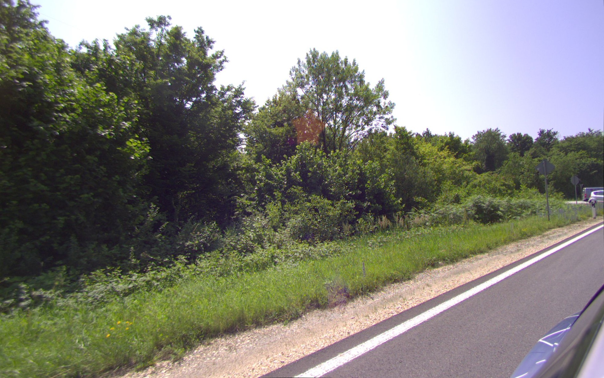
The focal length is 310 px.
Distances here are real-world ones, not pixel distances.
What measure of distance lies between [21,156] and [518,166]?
2607 inches

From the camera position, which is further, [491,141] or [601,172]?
[491,141]

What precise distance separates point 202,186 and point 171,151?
1.79 m

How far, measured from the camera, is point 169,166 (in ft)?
35.7

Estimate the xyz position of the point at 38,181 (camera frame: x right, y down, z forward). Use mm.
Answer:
(-5202, -66, 6265)

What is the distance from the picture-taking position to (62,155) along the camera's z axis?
667cm

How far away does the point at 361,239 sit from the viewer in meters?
10.3

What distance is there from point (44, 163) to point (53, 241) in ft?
5.02

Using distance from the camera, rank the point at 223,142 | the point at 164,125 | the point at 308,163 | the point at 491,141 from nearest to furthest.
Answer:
1. the point at 164,125
2. the point at 223,142
3. the point at 308,163
4. the point at 491,141

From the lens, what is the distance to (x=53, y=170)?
6.47 m

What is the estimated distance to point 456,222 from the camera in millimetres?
13042

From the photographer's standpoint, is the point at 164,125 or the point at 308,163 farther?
the point at 308,163

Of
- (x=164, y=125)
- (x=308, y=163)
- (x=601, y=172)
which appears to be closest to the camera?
(x=164, y=125)

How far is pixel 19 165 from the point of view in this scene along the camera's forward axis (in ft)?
20.6

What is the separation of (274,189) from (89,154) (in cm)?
802

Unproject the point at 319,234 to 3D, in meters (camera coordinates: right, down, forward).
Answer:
(0.73, 1.63, 10.77)

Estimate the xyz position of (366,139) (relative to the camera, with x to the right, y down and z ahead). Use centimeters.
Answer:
(566, -364, 2566)

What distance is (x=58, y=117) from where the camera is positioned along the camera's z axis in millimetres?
6754

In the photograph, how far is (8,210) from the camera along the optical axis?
231 inches

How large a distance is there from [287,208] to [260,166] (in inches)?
157

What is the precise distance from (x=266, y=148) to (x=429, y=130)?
199ft

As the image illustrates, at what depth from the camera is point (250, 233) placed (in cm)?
890

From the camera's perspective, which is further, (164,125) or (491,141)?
(491,141)
